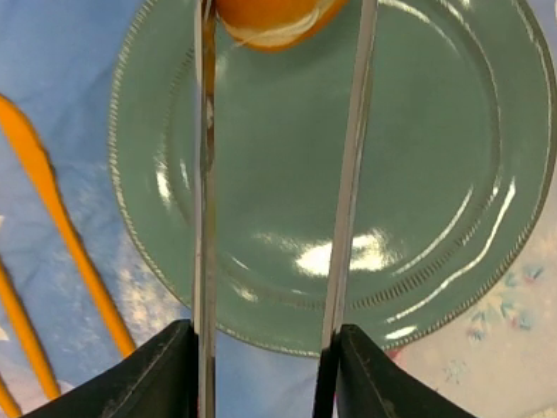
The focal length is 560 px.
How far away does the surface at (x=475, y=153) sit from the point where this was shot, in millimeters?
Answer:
Maybe 286 mm.
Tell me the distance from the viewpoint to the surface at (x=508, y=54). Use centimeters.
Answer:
It's 27.4 cm away.
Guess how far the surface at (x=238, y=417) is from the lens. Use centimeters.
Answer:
31.7 cm.
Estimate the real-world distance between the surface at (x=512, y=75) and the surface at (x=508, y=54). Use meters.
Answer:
About 0.010 m.
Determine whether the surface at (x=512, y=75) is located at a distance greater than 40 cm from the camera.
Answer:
Nope.
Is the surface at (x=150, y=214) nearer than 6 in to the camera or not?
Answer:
Nope.
